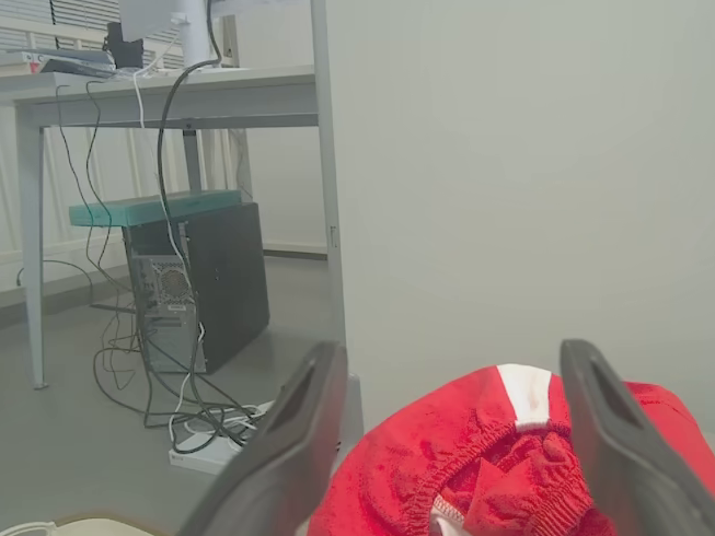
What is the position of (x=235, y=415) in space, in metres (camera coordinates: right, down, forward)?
(-0.283, 0.352, 1.319)

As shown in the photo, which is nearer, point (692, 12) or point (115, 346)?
point (692, 12)

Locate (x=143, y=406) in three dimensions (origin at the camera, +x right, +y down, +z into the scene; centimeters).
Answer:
(-53.8, 35.8, 146.1)

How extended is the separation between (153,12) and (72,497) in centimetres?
95.2

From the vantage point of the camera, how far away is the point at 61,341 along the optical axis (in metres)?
2.090

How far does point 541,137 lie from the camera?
2.365 ft

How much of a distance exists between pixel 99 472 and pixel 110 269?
66.35 inches

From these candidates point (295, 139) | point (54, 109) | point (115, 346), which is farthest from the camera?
point (295, 139)

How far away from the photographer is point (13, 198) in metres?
2.367

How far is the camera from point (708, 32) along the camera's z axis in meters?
0.598

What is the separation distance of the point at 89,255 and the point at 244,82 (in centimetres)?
197.9

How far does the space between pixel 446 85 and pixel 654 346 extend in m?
0.470

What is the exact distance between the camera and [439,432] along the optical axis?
12.59 inches

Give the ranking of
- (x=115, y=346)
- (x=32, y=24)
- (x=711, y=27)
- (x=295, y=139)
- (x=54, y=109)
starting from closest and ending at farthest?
(x=711, y=27), (x=54, y=109), (x=115, y=346), (x=32, y=24), (x=295, y=139)

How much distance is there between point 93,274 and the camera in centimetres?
267.4

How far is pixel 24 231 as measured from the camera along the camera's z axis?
1.527 metres

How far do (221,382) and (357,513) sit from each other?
1.371 metres

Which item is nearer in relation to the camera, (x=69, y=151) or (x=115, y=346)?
(x=115, y=346)

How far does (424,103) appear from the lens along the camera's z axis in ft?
2.605

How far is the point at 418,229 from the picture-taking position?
0.837 meters

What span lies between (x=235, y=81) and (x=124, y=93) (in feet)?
1.029

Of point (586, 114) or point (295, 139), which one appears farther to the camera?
point (295, 139)

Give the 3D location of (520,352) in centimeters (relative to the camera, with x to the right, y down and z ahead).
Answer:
(24.6, 12.8, 78.0)
